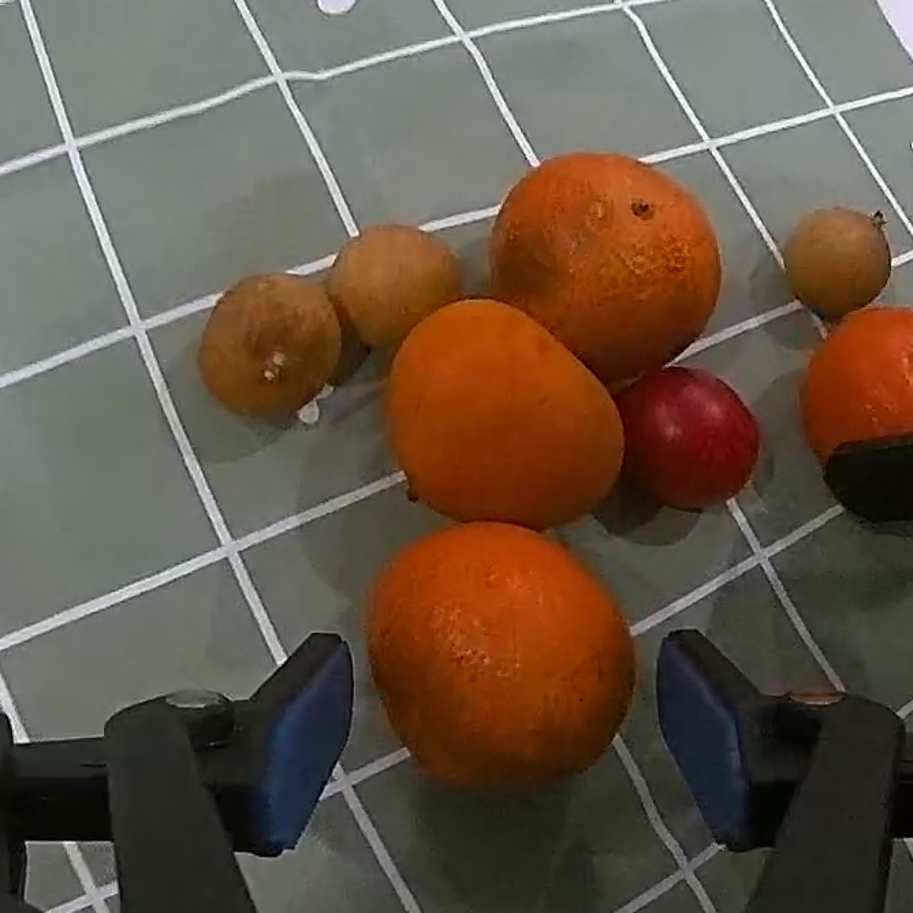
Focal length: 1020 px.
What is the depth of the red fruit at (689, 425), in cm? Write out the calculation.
Physical size ≈ 2.9 cm
Endpoints: (685, 368), (695, 511)
Size in pixels = √((695 - 685)² + (511 - 368)²) = 143 px
Depth = focal length · physical size / size in pixels = 1020 · 2.9 / 143 = 20.7 cm
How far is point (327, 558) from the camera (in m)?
0.188
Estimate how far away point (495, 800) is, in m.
0.179
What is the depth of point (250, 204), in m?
0.210
